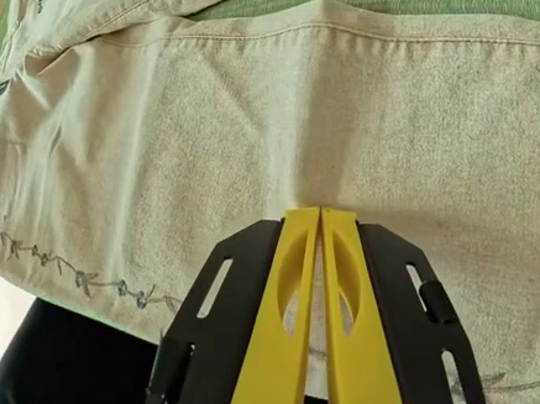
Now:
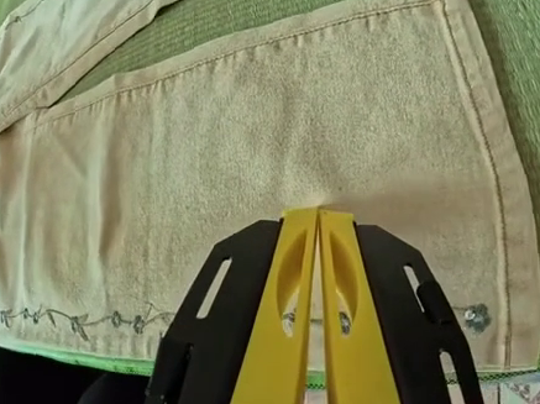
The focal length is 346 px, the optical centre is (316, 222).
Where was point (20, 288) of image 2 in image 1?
[115, 250]
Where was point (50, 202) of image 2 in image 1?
[188, 147]
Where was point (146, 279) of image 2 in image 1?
hidden
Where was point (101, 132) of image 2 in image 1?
[301, 75]
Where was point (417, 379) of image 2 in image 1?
on the gripper
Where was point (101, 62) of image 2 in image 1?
out of view
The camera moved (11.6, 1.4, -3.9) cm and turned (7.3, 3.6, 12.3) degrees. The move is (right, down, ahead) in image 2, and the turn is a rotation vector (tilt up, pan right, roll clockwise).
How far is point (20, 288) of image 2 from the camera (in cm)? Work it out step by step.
Match in image 1: (115, 250)
Lens distortion: too large to triangulate
Depth: about 22.5 cm
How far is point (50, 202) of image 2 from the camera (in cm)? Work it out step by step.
Match in image 1: (188, 147)
Lens distortion: too large to triangulate
Depth: about 21.8 cm
